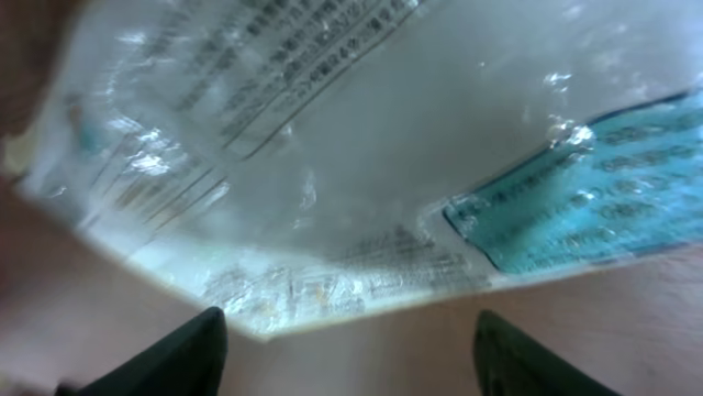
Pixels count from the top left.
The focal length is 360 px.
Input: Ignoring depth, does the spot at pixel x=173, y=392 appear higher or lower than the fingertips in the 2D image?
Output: lower
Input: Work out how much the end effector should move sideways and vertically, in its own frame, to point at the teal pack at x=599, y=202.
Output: 68 millimetres to the right and 30 millimetres up
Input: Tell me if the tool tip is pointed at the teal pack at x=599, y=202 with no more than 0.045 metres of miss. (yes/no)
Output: no
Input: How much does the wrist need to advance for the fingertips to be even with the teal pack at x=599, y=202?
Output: about 15 millimetres
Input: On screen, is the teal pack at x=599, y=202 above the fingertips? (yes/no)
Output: yes
